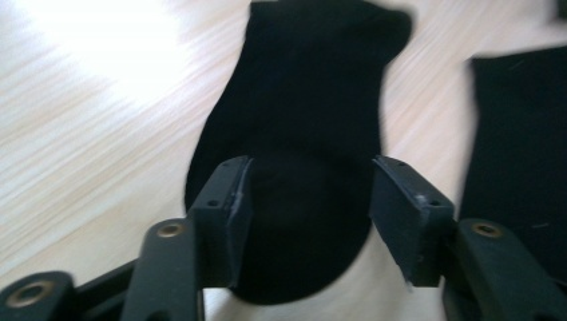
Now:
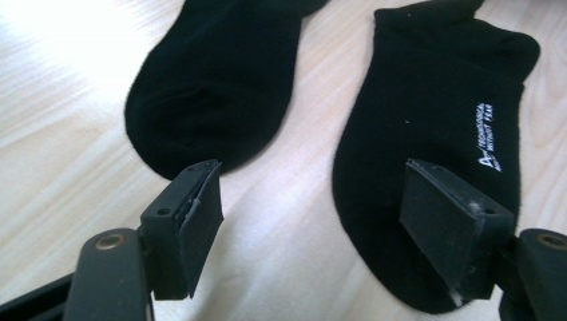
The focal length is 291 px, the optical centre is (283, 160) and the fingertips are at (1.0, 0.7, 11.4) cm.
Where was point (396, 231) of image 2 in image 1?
out of view
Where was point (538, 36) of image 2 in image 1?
out of view
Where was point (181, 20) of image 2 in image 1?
[239, 72]
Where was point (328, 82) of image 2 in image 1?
[422, 156]
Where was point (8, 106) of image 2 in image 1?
[51, 188]
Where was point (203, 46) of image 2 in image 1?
[270, 108]
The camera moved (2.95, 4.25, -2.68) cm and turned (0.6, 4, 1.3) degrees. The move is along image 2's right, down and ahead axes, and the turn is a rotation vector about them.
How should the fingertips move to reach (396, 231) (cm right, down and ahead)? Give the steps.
Same point in image 1: out of view, so can't triangulate
Depth ≈ 12.1 cm
Right of the camera = (x - centre x) * depth / focal length = (396 - 283) * 12.1 / 291 = 4.7 cm
Down from the camera = (y - centre y) * depth / focal length = (231 - 160) * 12.1 / 291 = 3.0 cm
Offset = (right, down, depth) - fingertips = (4.7, 3.0, 12.1) - (1.0, 0.7, 11.4) = (3.7, 2.3, 0.7) cm
If I closed now, would that point be between the fingertips? no
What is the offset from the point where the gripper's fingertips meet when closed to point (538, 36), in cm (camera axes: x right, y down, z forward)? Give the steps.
Same point in image 1: out of view, so can't triangulate
Depth ≈ 20.0 cm
Right of the camera = (x - centre x) * depth / focal length = (538 - 283) * 20.0 / 291 = 17.5 cm
Down from the camera = (y - centre y) * depth / focal length = (36 - 160) * 20.0 / 291 = -8.5 cm
Offset = (right, down, depth) - fingertips = (17.5, -8.5, 20.0) - (1.0, 0.7, 11.4) = (16.5, -9.2, 8.6) cm
If I closed now, would that point be between the fingertips? no
